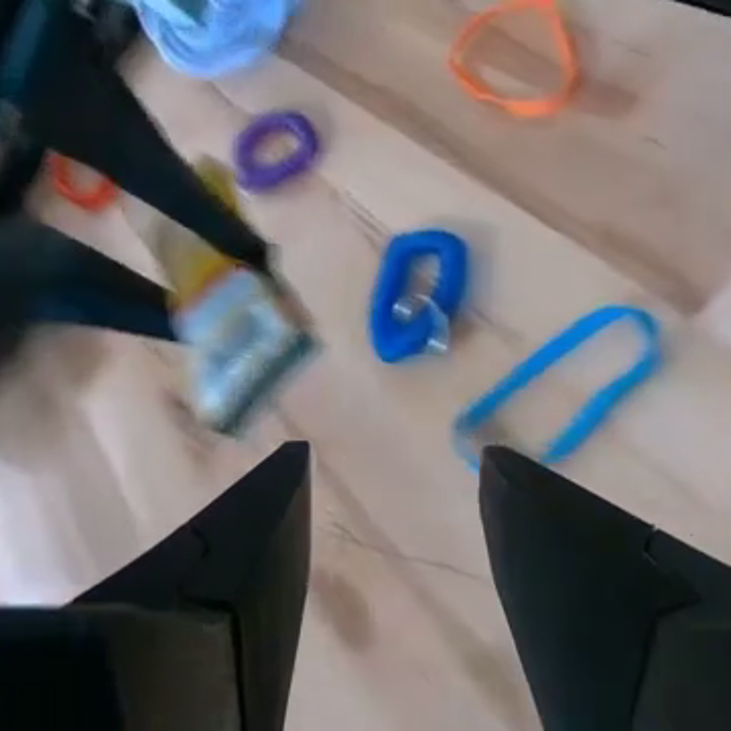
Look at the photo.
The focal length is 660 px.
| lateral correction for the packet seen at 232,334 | left by 3.7 centimetres |
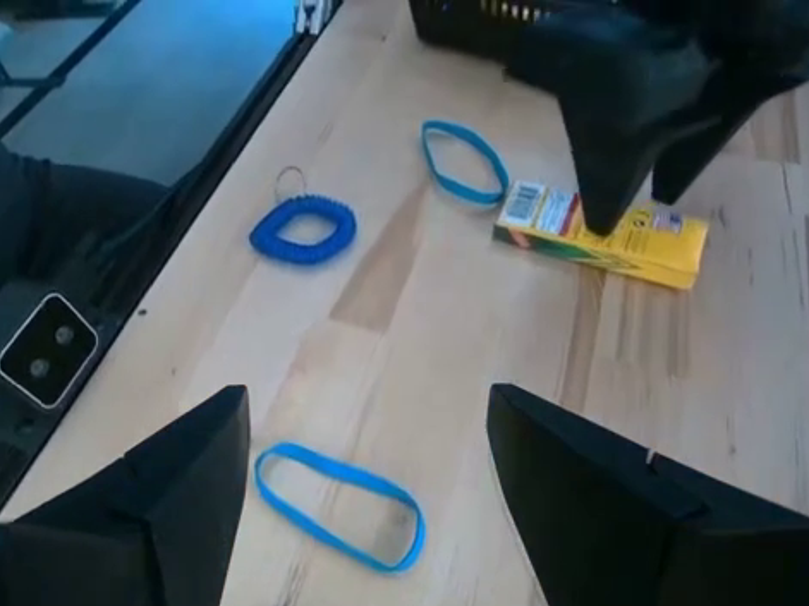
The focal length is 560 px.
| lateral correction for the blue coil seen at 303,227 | left by 2.5 centimetres |
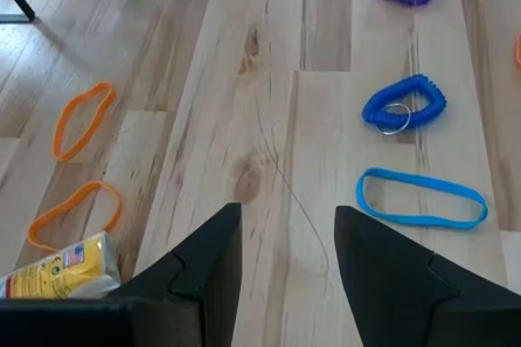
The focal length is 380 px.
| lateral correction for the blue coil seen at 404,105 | right by 9.7 centimetres |
